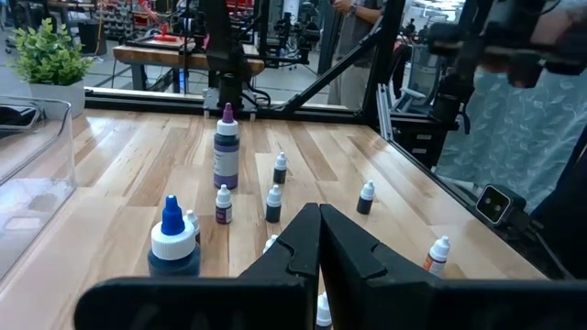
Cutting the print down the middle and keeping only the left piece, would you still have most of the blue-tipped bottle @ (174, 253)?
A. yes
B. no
A
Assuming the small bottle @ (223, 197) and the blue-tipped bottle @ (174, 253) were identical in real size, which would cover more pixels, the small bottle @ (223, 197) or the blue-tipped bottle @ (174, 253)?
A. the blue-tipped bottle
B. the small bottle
A
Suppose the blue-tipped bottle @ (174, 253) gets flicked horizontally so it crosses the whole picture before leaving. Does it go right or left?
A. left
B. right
B
